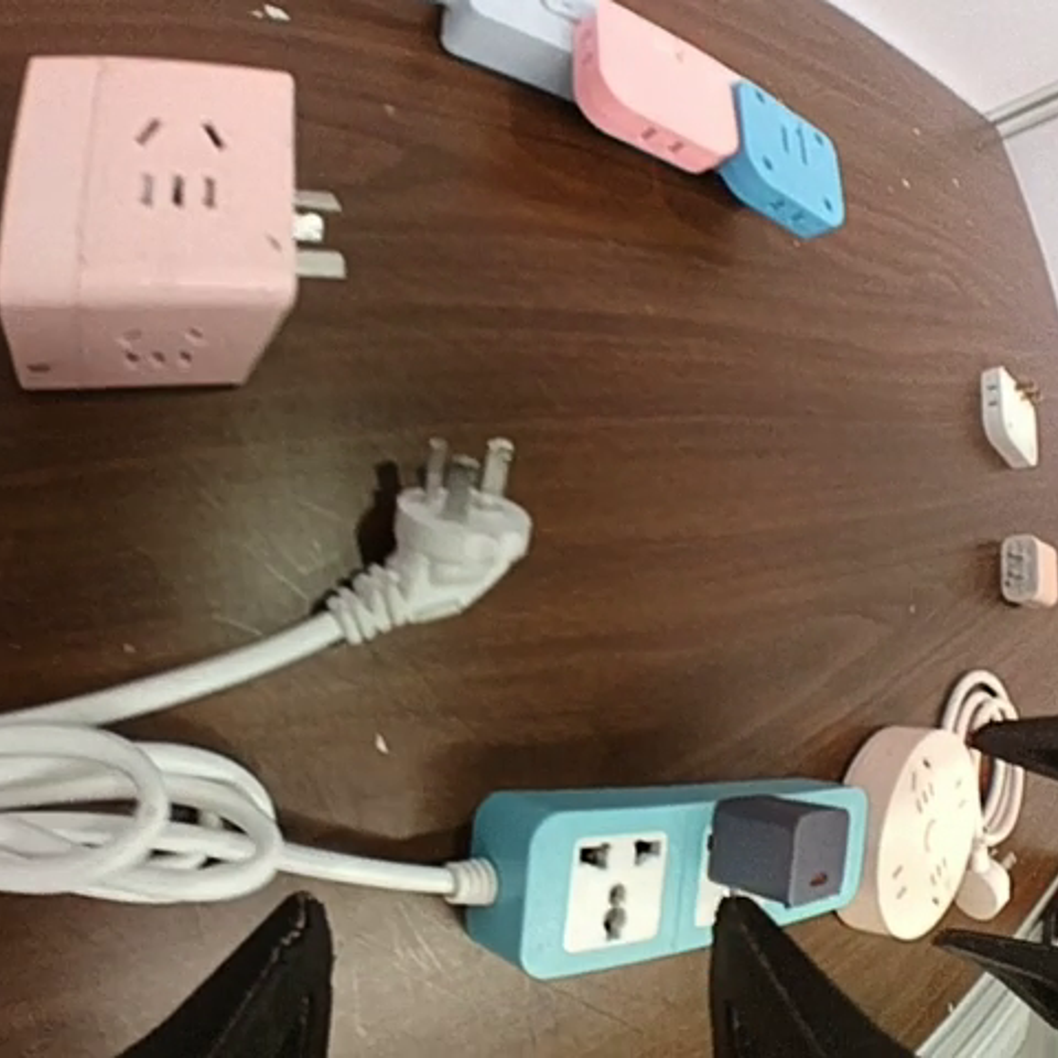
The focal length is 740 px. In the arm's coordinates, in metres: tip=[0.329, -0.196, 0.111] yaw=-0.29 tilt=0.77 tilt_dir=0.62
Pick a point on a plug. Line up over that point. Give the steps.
Plug: at (461, 534)
Spot straight below the gripper: (314, 806)
Gap right in the image ≈ 0.026 m
Gap up in the image ≈ 0.069 m
Image right, in the arm's axes = (cos(yaw), sin(yaw)) = (cos(-0.29), sin(-0.29)) = (0.958, -0.286)
Image up, in the arm's axes = (-sin(yaw), cos(yaw)) = (0.286, 0.958)
Move = gap right × image right + gap up × image up = 0.026 × (0.958, -0.286) + 0.069 × (0.286, 0.958) = (0.045, 0.059) m
New position = tip + move = (0.329, -0.196) + (0.045, 0.059) = (0.374, -0.137) m
Distance to move = √(0.045² + 0.059²) = 0.074 m
Lined up before the move (within 0.02 m)? 0.074 ≥ 0.02, so no
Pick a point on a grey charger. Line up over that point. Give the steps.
Grey charger: at (516, 38)
Spot straight below the gripper: (314, 806)
Gap right in the image ≈ 0.043 m
Gap up in the image ≈ 0.250 m
Image right, in the arm's axes = (cos(yaw), sin(yaw)) = (cos(-0.29), sin(-0.29)) = (0.958, -0.286)
Image up, in the arm's axes = (-sin(yaw), cos(yaw)) = (0.286, 0.958)
Move = gap right × image right + gap up × image up = 0.043 × (0.958, -0.286) + 0.250 × (0.286, 0.958) = (0.113, 0.227) m
New position = tip + move = (0.329, -0.196) + (0.113, 0.227) = (0.442, 0.031) m
Distance to move = √(0.113² + 0.227²) = 0.254 m
Lined up before the move (within 0.02 m)? 0.254 ≥ 0.02, so no
